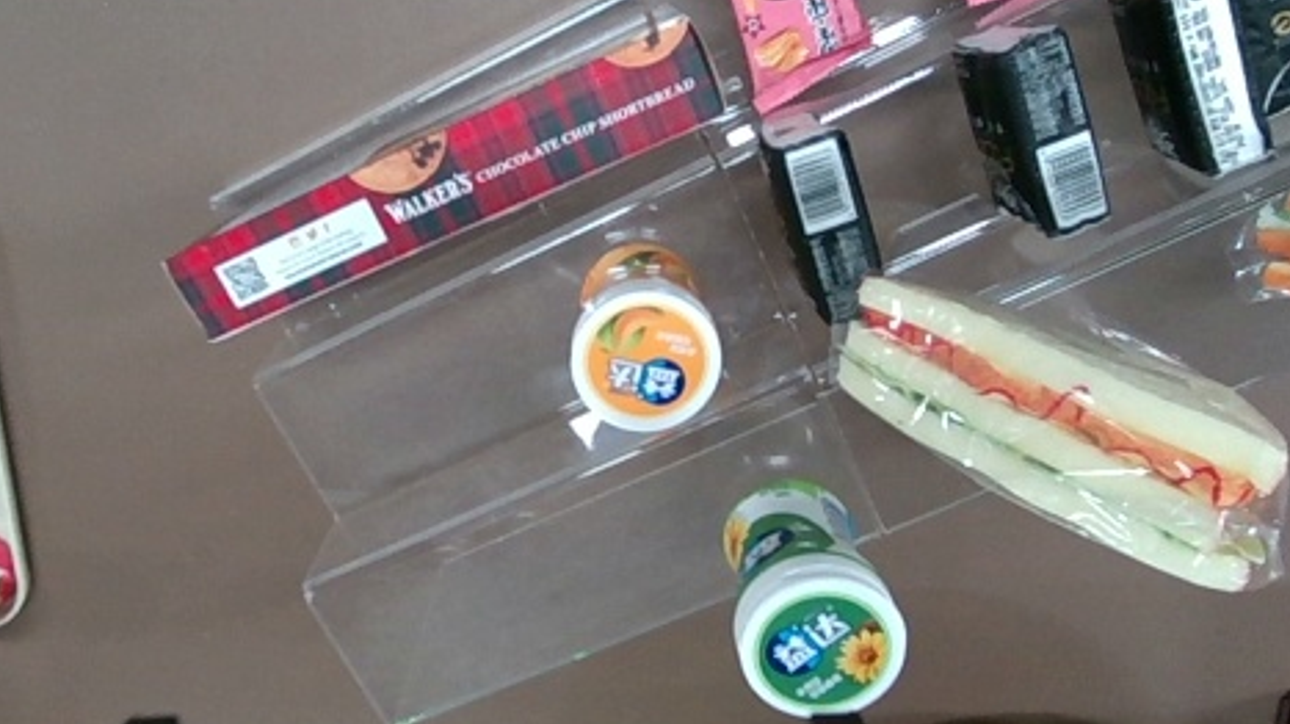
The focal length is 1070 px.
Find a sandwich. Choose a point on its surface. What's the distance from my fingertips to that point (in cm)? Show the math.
Where the fingertips would meet: at (506, 723), depth ≈ 15.5 cm
Sandwich: at (1122, 446), depth ≈ 32.7 cm
Ahead = object depth - fingertip depth = 32.7 - 15.5 = 17.2 cm
Right of the fingertips ≈ 17.9 cm
Down from the fingertips ≈ -2.6 cm
Straight-line distance = √(ahead² + right² + down²) = √(17.2² + 17.9² + (-2.6)²) = 25.0 cm
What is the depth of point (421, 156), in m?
0.43
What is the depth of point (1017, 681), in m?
0.62
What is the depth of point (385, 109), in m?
0.53
